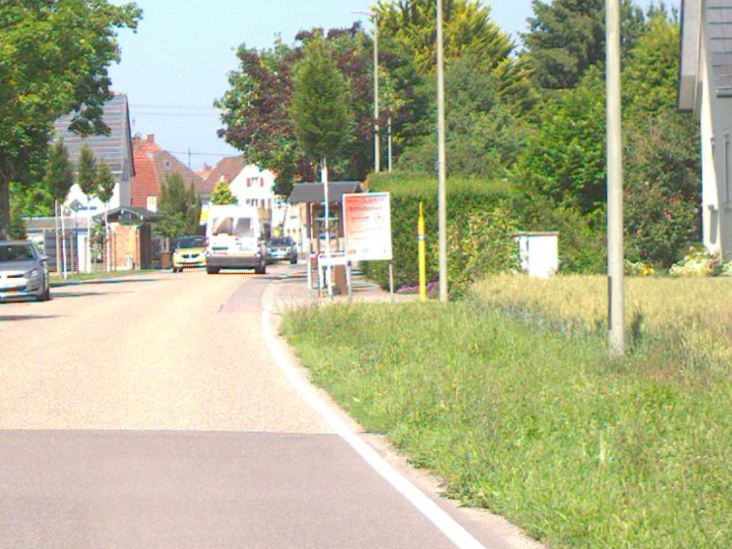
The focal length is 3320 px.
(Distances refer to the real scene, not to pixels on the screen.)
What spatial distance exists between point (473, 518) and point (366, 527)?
0.85m

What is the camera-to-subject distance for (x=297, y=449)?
74.7ft

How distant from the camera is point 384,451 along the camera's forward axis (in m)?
22.7

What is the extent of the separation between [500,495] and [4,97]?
61.3 m

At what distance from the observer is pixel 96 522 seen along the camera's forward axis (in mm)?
16922

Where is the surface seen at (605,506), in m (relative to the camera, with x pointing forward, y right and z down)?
(15.96, 1.14, 1.10)

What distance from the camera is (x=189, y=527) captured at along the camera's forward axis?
16589 mm

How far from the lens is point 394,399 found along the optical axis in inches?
1081

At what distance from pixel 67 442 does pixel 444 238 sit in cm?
3996

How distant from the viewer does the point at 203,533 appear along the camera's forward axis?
1633 centimetres

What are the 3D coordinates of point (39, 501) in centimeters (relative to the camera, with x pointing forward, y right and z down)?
(1821, -180, 124)

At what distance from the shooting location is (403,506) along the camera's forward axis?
18.1 metres

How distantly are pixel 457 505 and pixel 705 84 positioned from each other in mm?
58476

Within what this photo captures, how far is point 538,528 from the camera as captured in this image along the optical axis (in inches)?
653

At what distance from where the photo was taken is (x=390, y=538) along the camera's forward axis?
16.1 meters

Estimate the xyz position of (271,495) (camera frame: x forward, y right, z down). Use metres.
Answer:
(18.75, -0.53, 1.24)
